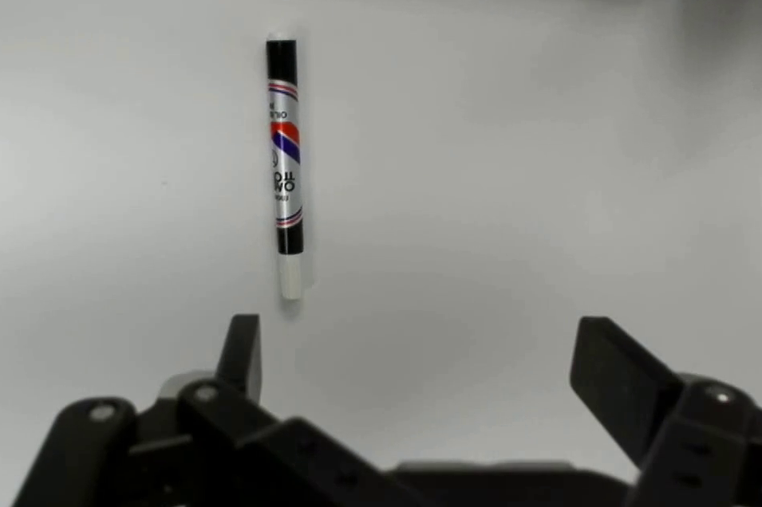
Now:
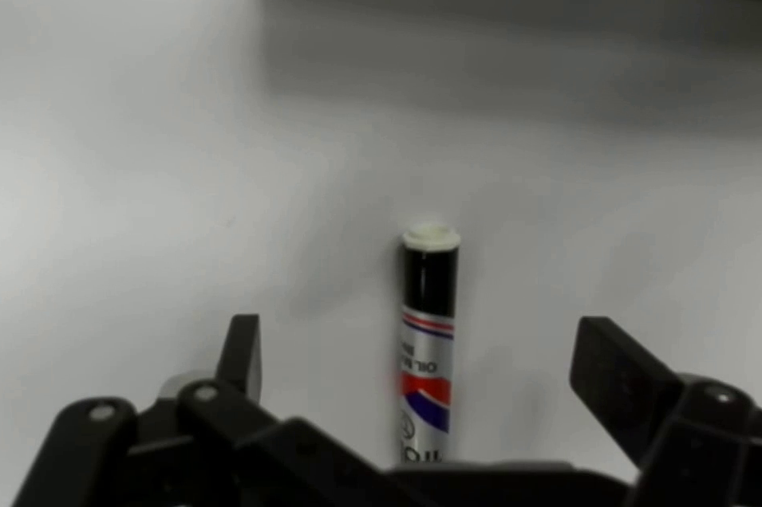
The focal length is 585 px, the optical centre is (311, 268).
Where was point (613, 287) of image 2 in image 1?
[392, 76]
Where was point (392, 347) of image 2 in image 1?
[266, 114]
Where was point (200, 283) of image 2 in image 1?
[151, 69]
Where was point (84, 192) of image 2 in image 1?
[83, 9]
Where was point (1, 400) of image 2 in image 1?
[32, 146]
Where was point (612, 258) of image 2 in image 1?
[389, 58]
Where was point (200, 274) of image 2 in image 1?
[151, 63]
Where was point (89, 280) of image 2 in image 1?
[86, 65]
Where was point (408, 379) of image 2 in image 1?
[273, 126]
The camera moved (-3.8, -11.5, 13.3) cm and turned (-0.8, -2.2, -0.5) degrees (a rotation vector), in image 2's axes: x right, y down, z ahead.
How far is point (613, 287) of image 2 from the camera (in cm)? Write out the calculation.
Same point in image 1: (392, 76)
Lens distortion: small
Corrected for the turn = (392, 76) rotated by (0.8, 2.2, 0.5) degrees = (417, 67)
Shift in y = 67 - 287 = -220 px
Pixels from centre = 67 - 268 = -201 px
Depth = (focal length × move down - pixels from centre × move ahead) / shift = (585 × (-11.5) - (-201) × 13.3) / (-220) = (-6727.5 - (-2673.3)) / (-220) = -4054.2 / (-220) = 18.4 cm
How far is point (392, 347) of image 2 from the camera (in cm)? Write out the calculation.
Same point in image 1: (266, 114)
Lens distortion: small
Corrected for the turn = (266, 114) rotated by (0.8, 2.2, 0.5) degrees = (290, 105)
Shift in y = 105 - 347 = -242 px
Pixels from centre = 105 - 268 = -163 px
Depth = (focal length × move down - pixels from centre × move ahead) / shift = (585 × (-11.5) - (-163) × 13.3) / (-242) = (-6727.5 - (-2167.9)) / (-242) = -4559.6 / (-242) = 18.8 cm
